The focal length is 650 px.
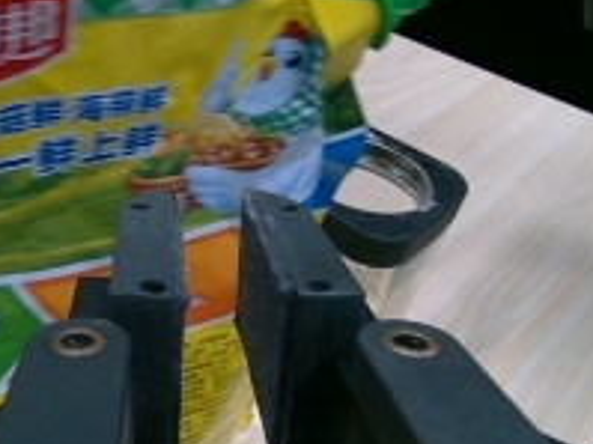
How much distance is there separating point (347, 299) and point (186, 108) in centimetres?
6.3

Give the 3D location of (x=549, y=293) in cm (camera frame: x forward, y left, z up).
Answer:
(38.5, -13.5, -4.0)

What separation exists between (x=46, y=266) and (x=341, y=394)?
6.9cm

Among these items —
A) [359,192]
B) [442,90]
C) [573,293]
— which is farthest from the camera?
[442,90]

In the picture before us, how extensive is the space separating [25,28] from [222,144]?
53 mm

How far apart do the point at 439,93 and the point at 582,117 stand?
0.116 metres

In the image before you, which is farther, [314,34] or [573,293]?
[573,293]

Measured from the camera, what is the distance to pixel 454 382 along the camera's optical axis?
0.229ft

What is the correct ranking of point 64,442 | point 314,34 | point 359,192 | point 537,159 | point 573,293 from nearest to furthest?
point 64,442 → point 314,34 → point 359,192 → point 573,293 → point 537,159

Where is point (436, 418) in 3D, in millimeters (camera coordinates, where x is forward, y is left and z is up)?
(64, -13, -19)

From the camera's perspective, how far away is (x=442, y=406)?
6.6cm

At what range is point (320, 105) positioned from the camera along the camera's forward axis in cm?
15.1

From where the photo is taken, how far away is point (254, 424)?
0.867 feet

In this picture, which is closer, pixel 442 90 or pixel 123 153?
pixel 123 153

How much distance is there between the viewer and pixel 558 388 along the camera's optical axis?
32.9 centimetres

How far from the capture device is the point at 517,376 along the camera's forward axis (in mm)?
327

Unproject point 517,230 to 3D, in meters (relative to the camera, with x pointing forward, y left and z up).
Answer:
(0.428, -0.131, -0.006)

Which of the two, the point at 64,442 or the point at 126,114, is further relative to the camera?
the point at 126,114

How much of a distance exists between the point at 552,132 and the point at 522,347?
25.6cm

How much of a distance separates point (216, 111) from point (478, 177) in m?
0.362

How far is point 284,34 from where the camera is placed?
0.136m

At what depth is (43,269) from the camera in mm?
120

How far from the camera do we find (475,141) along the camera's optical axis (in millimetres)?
510
